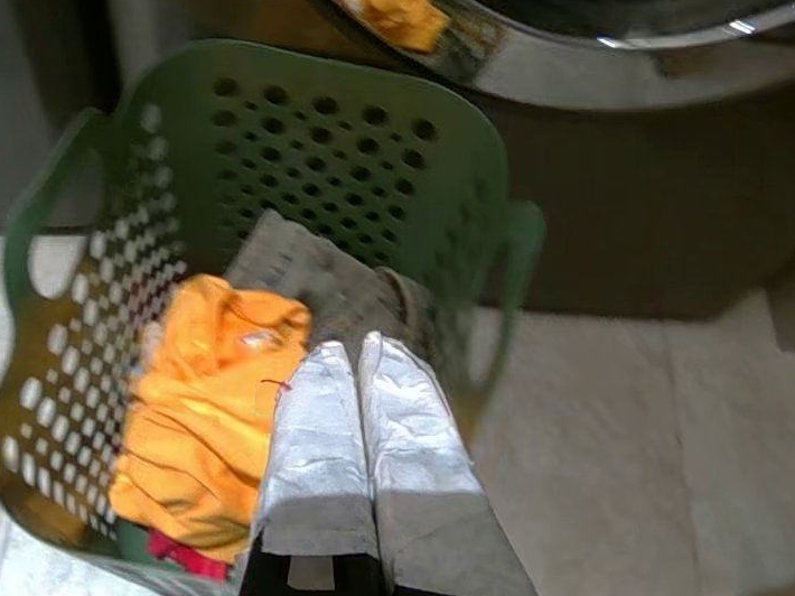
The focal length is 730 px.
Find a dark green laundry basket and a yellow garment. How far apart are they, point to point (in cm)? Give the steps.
Dark green laundry basket: at (250, 129), depth ≈ 58.7 cm
Yellow garment: at (234, 331), depth ≈ 56.3 cm
Gap across the image ≈ 16.6 cm
Depth gap = 58.7 - 56.3 = 2.4 cm
Total distance = sqrt(gap across the image^2 + depth gap^2) = sqrt(16.6^2 + 2.4^2) = 16.8 cm
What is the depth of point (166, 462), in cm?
54.8
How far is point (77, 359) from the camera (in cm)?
49.9
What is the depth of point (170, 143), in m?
0.575
